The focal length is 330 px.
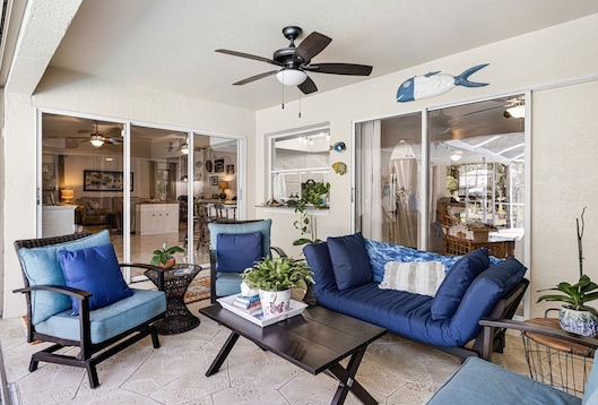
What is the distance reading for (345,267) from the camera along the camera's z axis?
10.0ft

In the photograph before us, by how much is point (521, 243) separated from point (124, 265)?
3663 millimetres

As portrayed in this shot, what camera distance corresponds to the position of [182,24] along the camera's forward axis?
2.68 metres

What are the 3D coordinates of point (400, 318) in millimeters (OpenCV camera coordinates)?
(746, 849, 2487)

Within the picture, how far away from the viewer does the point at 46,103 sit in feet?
11.6

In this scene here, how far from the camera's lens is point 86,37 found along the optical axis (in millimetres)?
2851

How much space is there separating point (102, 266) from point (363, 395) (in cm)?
207

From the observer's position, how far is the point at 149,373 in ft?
7.69

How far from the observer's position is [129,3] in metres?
2.35

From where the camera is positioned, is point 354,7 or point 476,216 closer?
point 354,7

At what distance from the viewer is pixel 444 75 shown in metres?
3.49

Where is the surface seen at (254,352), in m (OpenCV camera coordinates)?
(-0.36, 1.20, 2.68)

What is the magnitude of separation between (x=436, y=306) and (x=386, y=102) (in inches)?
100

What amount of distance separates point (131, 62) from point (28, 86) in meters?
0.98

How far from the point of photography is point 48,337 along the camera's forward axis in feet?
7.47

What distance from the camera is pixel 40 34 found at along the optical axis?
209 centimetres

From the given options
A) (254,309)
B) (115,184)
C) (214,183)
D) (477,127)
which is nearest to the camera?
(254,309)

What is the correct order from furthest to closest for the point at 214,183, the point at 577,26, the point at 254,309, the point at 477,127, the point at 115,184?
1. the point at 214,183
2. the point at 115,184
3. the point at 477,127
4. the point at 577,26
5. the point at 254,309

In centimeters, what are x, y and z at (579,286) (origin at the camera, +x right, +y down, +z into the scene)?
(164, 49, 201)

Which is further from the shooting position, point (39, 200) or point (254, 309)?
point (39, 200)

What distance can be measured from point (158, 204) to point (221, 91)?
188 cm

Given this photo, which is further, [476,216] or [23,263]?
[476,216]

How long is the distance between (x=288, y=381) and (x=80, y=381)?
4.60 feet
